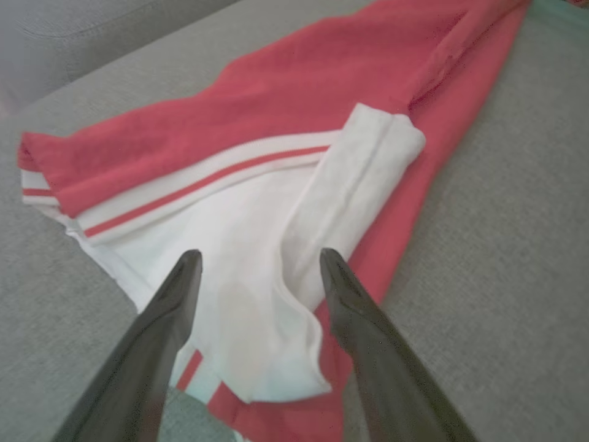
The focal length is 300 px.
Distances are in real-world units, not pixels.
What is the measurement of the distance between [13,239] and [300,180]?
150 mm

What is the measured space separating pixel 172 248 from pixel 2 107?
0.98 metres

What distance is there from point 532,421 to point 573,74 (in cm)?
24.9

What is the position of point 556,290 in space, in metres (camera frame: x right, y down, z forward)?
(0.122, 0.033, 0.148)

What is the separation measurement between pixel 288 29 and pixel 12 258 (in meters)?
0.25

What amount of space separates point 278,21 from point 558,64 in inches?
8.67

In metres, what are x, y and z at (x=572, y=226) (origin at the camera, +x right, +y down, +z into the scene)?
(0.145, 0.003, 0.167)

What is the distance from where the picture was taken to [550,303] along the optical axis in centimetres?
14.5

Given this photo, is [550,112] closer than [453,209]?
No

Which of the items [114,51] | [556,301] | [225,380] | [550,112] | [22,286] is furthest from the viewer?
[114,51]

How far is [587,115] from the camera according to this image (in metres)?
0.22

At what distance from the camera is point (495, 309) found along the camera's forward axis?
0.458 feet

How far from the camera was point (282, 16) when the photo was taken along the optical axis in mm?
264

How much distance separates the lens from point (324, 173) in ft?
0.44

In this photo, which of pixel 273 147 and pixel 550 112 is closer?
pixel 273 147

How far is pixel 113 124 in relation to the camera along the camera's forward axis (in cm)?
12.9

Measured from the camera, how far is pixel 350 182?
133 mm

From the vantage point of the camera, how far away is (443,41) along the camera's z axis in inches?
8.10

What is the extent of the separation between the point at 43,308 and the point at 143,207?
2.53 inches

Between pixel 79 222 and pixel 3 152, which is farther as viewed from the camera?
pixel 3 152

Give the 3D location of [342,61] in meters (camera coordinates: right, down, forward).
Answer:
(0.028, -0.097, 0.189)

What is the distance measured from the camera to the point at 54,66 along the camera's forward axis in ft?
1.08

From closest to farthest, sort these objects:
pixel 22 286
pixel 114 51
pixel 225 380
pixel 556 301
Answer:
pixel 225 380 → pixel 22 286 → pixel 556 301 → pixel 114 51
